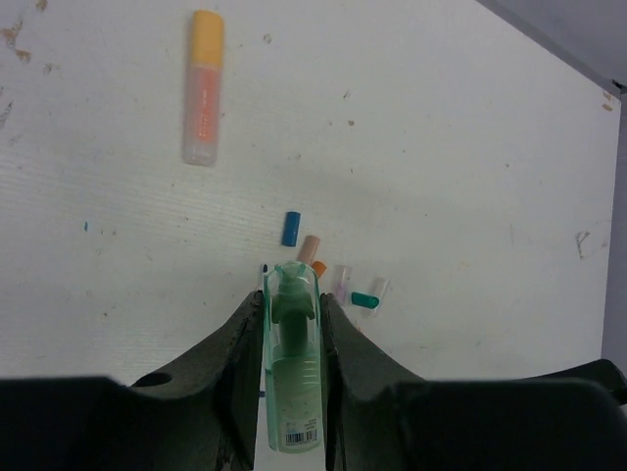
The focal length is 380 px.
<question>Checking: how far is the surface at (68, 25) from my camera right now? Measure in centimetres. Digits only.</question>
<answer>26.3</answer>
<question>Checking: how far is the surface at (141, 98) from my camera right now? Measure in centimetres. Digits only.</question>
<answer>28.6</answer>
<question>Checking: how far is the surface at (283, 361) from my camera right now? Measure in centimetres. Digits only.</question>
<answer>14.8</answer>
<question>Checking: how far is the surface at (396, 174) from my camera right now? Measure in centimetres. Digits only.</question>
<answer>40.6</answer>
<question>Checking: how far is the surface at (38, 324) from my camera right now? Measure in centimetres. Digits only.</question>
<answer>25.6</answer>
